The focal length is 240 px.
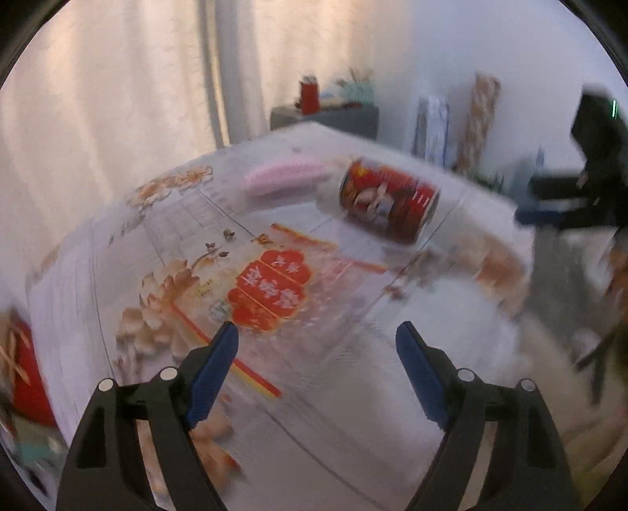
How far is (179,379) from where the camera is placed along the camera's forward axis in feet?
0.216

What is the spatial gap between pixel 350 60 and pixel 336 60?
108 mm

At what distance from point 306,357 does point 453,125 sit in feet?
5.652

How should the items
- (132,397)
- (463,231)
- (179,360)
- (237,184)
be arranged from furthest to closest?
(237,184) > (463,231) > (179,360) > (132,397)

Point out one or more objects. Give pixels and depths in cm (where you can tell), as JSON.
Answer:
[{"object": "table", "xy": [98, 275]}, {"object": "red can", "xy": [388, 198], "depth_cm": 21.1}]

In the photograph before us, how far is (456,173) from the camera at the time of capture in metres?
1.393

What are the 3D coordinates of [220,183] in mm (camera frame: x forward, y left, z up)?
(335, 144, 124)

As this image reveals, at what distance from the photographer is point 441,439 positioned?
0.116m

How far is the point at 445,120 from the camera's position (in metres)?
1.110

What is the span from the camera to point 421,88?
3.332 ft

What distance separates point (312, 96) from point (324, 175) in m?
0.872

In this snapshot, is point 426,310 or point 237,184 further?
point 237,184

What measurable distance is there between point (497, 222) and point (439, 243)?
0.463 feet

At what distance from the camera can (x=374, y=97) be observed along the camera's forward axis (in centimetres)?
107.5

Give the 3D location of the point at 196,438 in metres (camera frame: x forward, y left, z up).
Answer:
(0.118, 0.081, -0.118)

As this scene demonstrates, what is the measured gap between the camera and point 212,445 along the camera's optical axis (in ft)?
0.379

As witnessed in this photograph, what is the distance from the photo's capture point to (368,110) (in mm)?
1047

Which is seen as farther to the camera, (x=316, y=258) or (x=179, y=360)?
(x=316, y=258)
